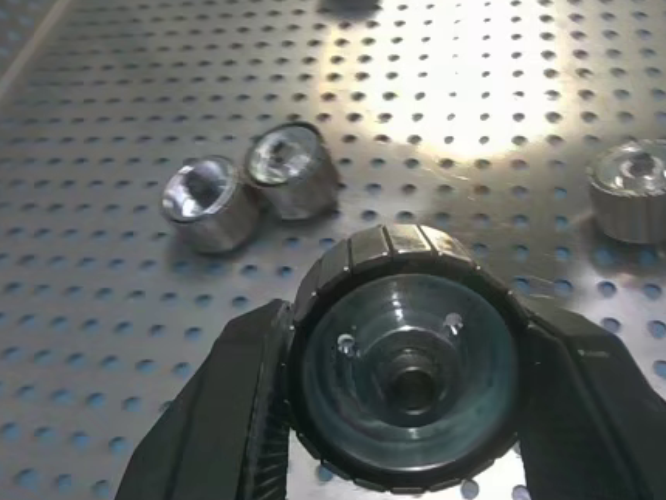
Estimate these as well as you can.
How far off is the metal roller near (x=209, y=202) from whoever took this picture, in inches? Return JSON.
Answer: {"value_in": 9.8}
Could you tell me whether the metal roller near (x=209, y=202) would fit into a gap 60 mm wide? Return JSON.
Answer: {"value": true}
